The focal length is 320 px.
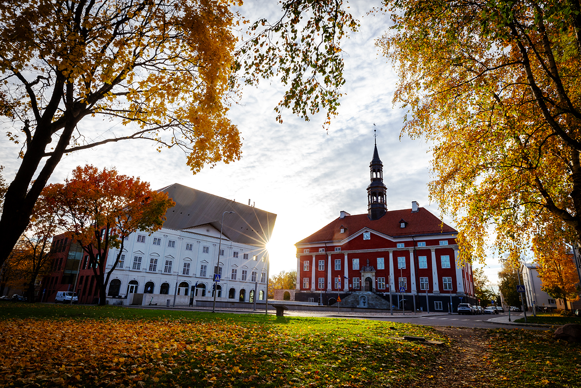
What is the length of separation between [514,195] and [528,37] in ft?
19.1

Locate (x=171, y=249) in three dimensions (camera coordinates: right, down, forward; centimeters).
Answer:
(-1926, 902, 5200)

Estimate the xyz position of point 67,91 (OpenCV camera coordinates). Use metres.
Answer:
(-5.23, -2.41, 7.50)

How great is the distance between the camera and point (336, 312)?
3444 cm

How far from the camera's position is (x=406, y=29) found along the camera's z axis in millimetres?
10930

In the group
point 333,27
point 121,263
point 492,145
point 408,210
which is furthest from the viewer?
point 408,210

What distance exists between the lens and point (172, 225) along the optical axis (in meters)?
52.8

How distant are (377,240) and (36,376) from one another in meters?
57.4

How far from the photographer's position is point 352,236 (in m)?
61.1

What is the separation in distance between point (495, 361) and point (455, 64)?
8725 mm

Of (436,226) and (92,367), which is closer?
(92,367)

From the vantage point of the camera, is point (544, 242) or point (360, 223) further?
point (360, 223)

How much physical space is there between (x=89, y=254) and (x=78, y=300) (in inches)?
1123

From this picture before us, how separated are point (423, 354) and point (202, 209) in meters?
51.2

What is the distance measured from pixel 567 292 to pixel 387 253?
79.5 feet

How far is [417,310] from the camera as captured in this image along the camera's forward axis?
166ft

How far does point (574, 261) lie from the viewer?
147 feet

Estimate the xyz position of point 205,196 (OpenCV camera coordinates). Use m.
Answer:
(-14.85, 0.50, 55.69)

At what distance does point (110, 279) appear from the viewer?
4484 centimetres

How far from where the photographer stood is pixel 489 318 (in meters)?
35.0

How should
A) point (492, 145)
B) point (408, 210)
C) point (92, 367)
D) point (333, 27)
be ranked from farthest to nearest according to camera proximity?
point (408, 210), point (492, 145), point (333, 27), point (92, 367)

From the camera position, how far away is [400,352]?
8492 mm

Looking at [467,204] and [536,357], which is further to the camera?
[467,204]
